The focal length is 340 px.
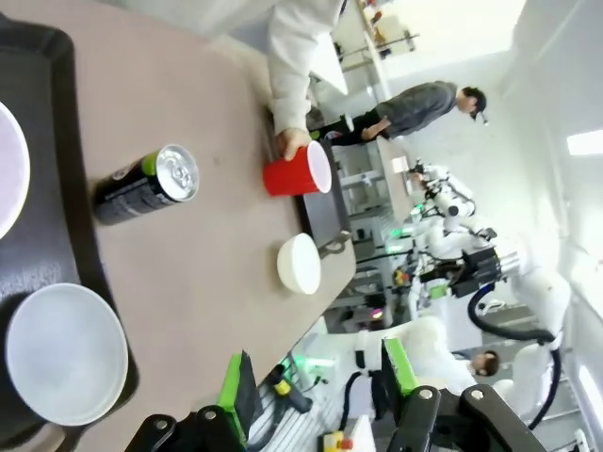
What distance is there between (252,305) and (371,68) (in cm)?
337.6

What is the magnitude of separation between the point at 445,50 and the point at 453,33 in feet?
0.827

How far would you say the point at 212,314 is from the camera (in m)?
0.446

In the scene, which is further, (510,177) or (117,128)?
(510,177)

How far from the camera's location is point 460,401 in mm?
86

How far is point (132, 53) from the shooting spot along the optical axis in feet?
1.236

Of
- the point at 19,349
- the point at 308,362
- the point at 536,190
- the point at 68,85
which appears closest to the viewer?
the point at 19,349

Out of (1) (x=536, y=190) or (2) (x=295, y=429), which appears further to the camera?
(1) (x=536, y=190)

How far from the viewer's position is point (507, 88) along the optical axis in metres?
3.349

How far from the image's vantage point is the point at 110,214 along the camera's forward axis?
0.301 meters

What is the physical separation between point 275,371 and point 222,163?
0.485 meters

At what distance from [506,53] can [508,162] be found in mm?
1293

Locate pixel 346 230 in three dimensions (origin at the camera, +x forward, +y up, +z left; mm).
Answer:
(989, 3, -131)

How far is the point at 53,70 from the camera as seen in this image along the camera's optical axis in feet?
0.861

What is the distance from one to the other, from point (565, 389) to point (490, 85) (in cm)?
356.7

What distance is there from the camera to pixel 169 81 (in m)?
0.440

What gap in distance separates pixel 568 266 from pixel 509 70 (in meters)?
2.325

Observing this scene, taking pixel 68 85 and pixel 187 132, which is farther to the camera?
pixel 187 132

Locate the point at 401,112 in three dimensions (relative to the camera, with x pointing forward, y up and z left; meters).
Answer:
(2.083, 0.777, -0.658)

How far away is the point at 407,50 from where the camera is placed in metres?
3.389

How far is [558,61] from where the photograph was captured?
89.28 inches

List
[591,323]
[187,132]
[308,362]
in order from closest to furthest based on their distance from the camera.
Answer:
[187,132]
[308,362]
[591,323]

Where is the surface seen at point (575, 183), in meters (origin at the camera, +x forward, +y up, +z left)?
(2.509, 0.462, -2.631)
